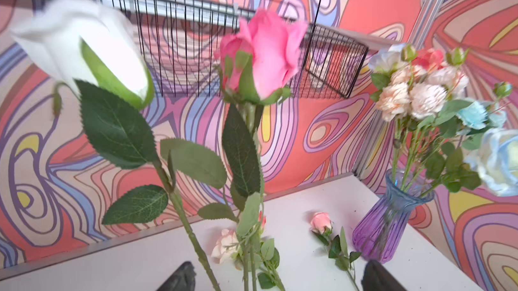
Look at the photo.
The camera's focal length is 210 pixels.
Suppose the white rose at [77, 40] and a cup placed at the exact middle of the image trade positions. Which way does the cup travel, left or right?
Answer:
left
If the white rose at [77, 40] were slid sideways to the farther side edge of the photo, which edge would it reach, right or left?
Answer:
right
